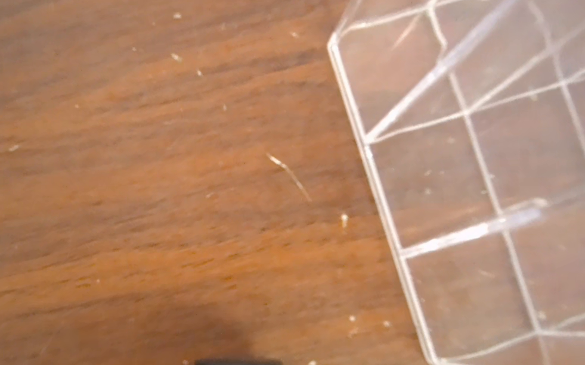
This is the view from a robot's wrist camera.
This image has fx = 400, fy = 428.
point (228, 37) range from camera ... 12.2 centimeters
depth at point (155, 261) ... 9.8 centimeters
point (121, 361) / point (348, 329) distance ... 5.9 centimeters
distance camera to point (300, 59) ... 12.6 centimeters
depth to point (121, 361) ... 8.8 centimeters
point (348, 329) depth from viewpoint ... 10.7 centimeters
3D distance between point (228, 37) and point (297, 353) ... 8.3 centimeters
